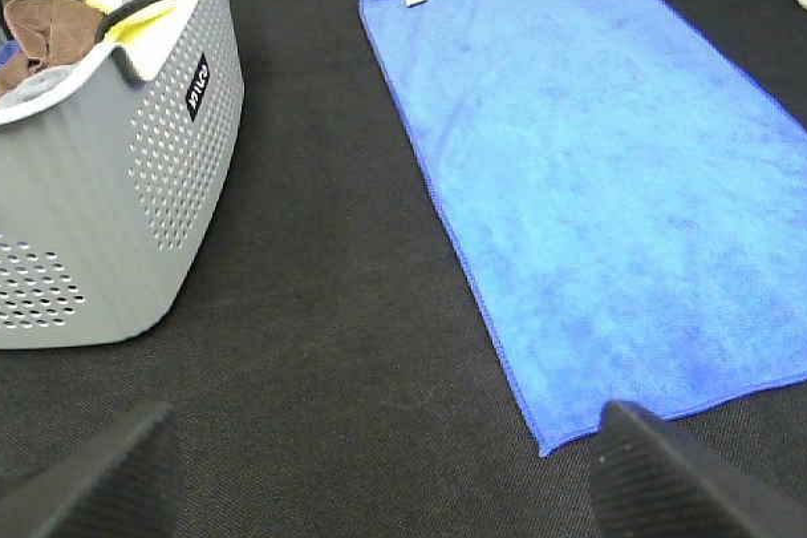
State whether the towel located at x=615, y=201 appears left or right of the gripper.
Right.

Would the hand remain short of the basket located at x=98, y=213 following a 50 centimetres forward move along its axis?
No.

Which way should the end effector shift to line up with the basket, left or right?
Left.

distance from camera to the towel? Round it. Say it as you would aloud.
Fifty-two centimetres.

